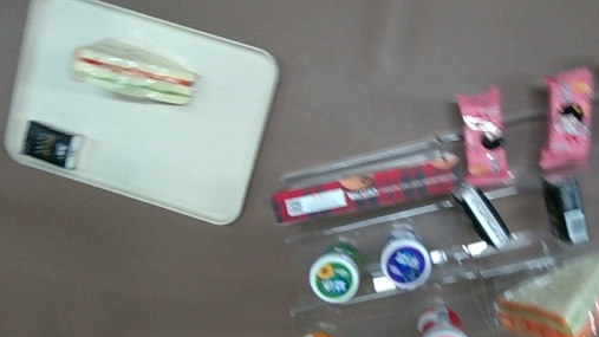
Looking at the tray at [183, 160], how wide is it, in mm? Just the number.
269
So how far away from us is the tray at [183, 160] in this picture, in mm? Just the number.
685
